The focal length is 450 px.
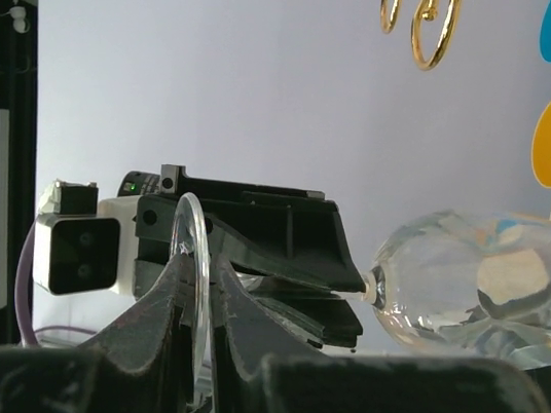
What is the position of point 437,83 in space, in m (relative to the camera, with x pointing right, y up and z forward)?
(0.266, 0.206, 0.780)

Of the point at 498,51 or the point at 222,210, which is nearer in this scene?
the point at 222,210

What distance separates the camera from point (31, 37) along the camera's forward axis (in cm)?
229.7

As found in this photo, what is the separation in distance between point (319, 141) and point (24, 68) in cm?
218.0

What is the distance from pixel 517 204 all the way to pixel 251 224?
0.72 metres

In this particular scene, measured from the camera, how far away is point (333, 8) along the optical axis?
76.8cm

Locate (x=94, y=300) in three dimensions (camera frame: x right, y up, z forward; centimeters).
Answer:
(-38.4, -19.9, 90.0)

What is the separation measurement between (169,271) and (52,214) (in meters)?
0.14

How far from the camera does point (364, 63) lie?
0.78 metres

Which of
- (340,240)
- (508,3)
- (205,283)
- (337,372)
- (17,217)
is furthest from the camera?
(17,217)

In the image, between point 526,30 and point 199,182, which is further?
point 526,30

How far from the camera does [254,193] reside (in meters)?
0.23

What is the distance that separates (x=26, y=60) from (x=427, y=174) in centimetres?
233.2

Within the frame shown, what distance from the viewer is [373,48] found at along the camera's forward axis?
0.78m

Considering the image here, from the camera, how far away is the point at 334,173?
0.82m

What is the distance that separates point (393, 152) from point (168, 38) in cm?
45.3

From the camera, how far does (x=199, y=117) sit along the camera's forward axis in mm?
815

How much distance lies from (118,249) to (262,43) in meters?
0.62

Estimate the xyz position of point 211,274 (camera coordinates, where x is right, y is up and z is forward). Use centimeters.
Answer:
(-1.8, -1.8, 11.9)

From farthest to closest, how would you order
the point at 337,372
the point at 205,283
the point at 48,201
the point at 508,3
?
the point at 508,3, the point at 48,201, the point at 205,283, the point at 337,372

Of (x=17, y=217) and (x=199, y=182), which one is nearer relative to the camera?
(x=199, y=182)

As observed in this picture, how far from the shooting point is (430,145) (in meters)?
0.80

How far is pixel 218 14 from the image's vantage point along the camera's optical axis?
2.557 ft
